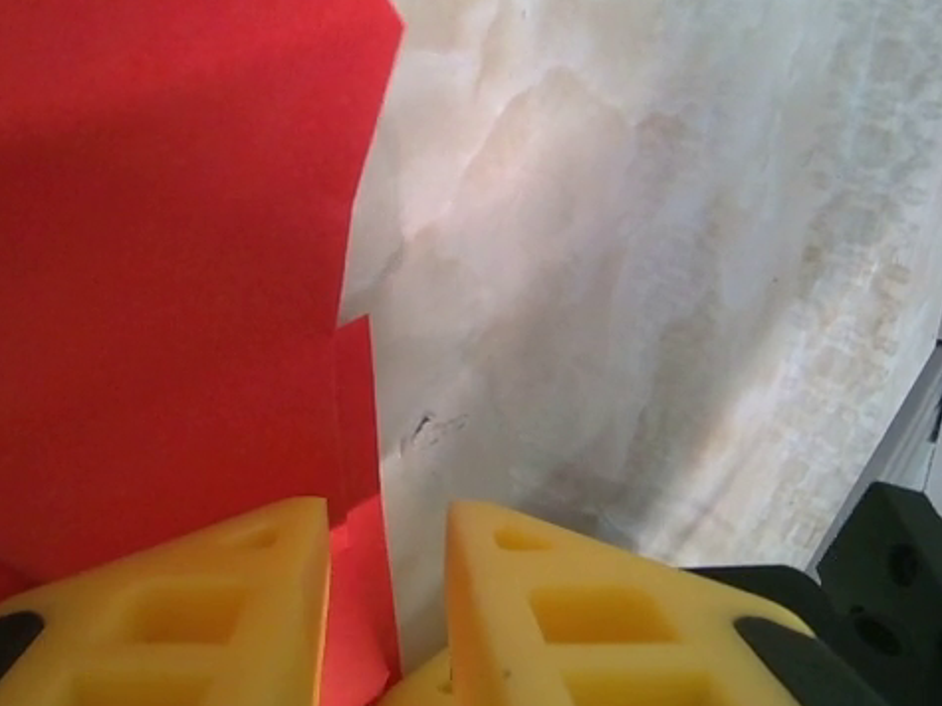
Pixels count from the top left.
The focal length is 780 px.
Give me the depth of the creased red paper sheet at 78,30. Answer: About 0.06 meters
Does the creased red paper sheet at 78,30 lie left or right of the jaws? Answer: Left
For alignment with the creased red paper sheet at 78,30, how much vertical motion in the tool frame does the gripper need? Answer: 0.06 meters up
